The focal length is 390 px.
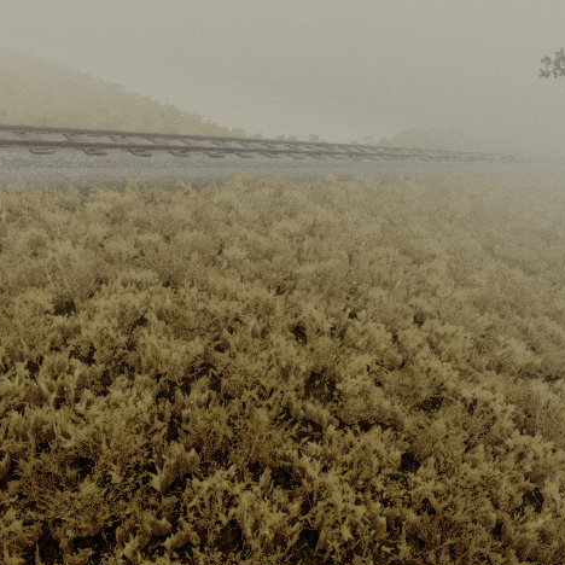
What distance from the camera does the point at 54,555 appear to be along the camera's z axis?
314 centimetres

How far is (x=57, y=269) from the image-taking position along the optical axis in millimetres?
5712

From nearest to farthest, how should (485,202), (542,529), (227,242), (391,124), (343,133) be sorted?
(542,529), (227,242), (485,202), (343,133), (391,124)

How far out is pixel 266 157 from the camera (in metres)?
13.9

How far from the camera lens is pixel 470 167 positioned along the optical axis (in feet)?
76.2

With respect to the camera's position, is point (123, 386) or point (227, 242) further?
point (227, 242)

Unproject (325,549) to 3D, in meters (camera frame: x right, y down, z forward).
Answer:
(0.39, 2.38, 3.53)

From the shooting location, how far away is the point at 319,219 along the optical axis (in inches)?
378

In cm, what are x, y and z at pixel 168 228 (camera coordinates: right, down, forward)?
(-235, -113, 801)

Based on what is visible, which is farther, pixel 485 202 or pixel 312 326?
pixel 485 202

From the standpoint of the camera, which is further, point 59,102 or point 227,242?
point 59,102

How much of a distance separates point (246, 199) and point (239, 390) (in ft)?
22.2

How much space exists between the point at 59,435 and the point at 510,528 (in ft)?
14.4

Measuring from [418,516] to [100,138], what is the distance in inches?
493

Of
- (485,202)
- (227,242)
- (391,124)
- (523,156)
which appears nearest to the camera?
(227,242)

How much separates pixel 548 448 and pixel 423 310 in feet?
10.2

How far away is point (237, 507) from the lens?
11.5ft

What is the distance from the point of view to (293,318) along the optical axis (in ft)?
19.8
